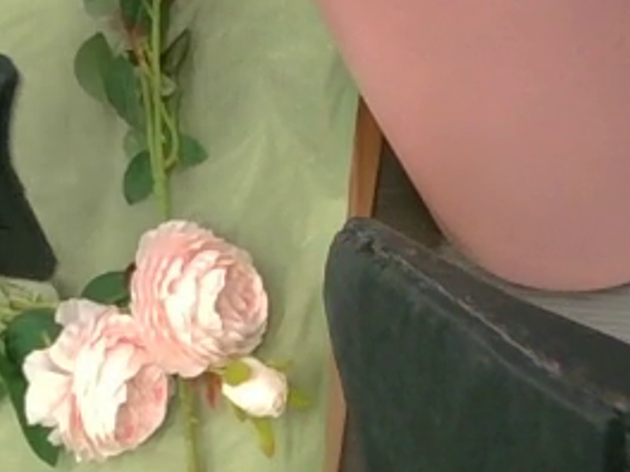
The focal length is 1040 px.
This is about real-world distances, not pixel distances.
The distance from pixel (371, 96) to pixel (533, 165) is 6 centimeters.
The depth of pixel (5, 456) is 54 centimeters.
The camera's distance to pixel (72, 442) is greater than its distance to pixel (533, 165) by 11 centimeters.
Comparing pixel (187, 1) with pixel (485, 122), the nearer to the camera is pixel (485, 122).
The range from the camera to pixel (371, 96) is 38 centimeters.
